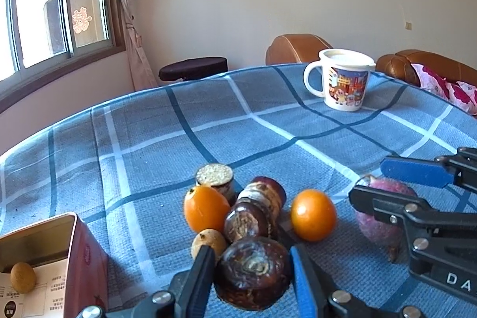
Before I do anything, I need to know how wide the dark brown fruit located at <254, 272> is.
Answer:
about 3.5 cm
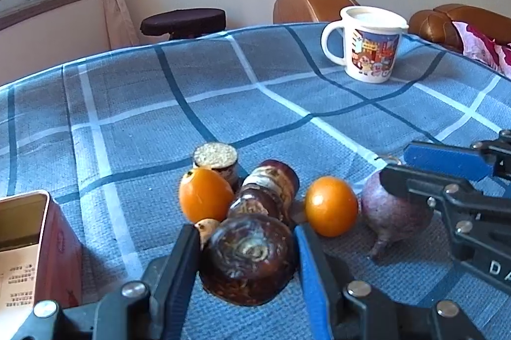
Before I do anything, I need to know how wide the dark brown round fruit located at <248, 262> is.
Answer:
about 3.4 cm
